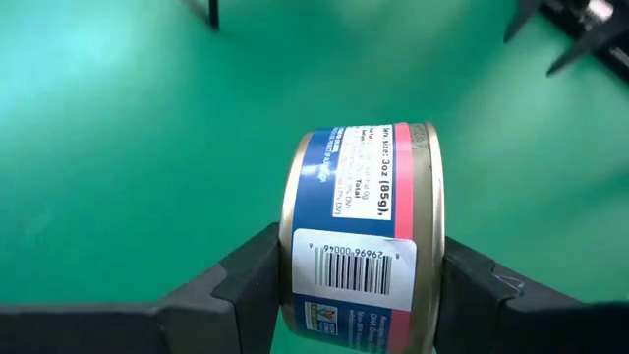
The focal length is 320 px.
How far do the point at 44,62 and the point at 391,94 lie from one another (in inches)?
13.61

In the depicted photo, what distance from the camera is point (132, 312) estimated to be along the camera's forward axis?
35 mm

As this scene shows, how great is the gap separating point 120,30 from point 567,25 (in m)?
0.643

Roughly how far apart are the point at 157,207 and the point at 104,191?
4.4cm

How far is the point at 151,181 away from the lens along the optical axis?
0.267 metres

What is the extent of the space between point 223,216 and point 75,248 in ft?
0.356

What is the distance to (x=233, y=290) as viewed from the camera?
0.203 ft

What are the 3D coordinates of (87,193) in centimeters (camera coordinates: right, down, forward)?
(-18.3, 1.1, 25.2)

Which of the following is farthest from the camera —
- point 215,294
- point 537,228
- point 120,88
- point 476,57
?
point 476,57

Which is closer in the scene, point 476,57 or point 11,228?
point 11,228

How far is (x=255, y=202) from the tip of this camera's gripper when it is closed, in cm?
18.2

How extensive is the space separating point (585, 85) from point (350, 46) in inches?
14.33

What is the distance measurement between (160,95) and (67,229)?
14.0cm

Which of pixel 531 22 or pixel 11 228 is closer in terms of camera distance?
pixel 11 228

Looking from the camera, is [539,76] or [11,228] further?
[539,76]

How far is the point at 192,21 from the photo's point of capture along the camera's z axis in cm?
34.8

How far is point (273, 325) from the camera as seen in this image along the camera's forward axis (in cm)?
8.4

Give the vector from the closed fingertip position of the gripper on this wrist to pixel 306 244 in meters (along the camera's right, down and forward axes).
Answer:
(-0.013, -0.002, -0.025)

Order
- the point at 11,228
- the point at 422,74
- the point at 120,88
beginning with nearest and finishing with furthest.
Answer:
the point at 11,228, the point at 120,88, the point at 422,74

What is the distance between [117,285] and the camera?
231 millimetres

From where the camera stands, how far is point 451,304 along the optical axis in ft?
0.242

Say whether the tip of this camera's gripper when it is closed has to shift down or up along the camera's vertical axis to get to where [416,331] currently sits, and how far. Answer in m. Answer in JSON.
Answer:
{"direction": "down", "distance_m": 0.020}

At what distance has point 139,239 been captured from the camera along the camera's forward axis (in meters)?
0.247

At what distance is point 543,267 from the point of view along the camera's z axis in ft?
1.047

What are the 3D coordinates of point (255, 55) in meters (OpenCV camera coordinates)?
(-0.068, -0.137, 0.349)

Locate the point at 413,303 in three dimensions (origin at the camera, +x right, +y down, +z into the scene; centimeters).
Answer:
(2.4, 3.0, 7.8)

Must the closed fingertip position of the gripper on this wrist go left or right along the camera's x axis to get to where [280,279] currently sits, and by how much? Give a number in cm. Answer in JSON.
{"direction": "left", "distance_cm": 2.0}
